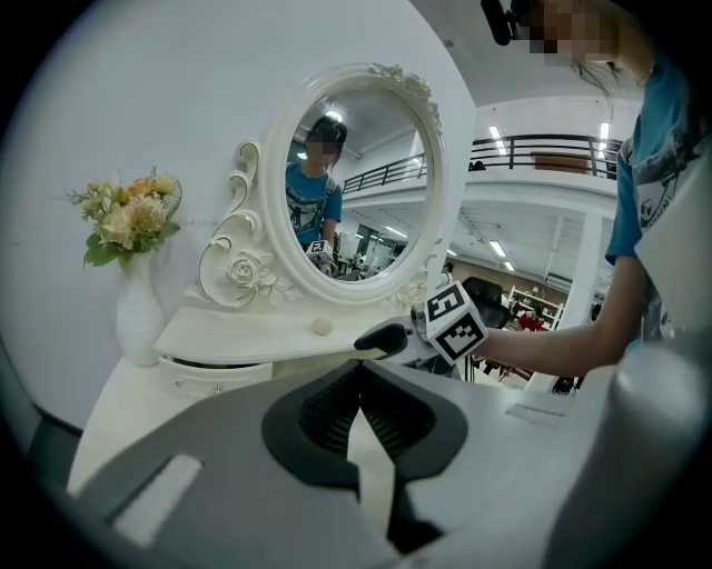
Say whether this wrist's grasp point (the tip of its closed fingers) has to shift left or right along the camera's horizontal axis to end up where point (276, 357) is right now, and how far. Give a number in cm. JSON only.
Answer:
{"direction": "left", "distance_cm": 13.8}

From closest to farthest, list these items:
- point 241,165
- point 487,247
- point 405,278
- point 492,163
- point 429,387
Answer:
point 429,387 → point 241,165 → point 405,278 → point 492,163 → point 487,247

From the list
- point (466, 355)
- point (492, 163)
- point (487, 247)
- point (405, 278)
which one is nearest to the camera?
point (466, 355)

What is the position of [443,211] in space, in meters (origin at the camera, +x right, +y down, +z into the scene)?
(0.296, -0.242, 0.519)

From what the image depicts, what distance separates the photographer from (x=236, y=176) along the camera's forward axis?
0.221 m

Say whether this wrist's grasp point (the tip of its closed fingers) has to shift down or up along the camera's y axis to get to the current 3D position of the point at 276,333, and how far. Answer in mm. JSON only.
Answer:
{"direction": "down", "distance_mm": 46}

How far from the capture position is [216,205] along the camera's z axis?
0.235 meters

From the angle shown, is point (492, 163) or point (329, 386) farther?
point (492, 163)

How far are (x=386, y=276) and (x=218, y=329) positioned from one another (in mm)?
436

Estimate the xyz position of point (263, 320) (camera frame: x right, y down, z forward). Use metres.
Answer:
(-0.195, 0.081, 0.318)

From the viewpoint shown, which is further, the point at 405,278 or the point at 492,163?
the point at 492,163

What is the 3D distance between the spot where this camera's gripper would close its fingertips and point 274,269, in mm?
285

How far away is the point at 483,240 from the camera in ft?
11.231

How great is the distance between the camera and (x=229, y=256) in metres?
0.263

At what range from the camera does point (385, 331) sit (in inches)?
11.39

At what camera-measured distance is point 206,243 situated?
0.239 m

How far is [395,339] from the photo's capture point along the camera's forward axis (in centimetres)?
28.5

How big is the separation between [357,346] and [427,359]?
125 millimetres

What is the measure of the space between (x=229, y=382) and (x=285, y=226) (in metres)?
0.278

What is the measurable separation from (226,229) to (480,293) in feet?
4.930

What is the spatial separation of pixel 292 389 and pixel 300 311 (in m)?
0.327

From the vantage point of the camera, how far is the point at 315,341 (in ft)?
1.026

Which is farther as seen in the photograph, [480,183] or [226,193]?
[480,183]

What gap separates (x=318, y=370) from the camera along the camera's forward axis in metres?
0.089

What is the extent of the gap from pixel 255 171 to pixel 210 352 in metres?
0.303

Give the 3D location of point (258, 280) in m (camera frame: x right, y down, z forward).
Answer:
(-0.194, -0.002, 0.304)

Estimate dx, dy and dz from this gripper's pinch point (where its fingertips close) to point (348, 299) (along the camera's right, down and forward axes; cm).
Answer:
(-3.0, -0.8, 31.7)
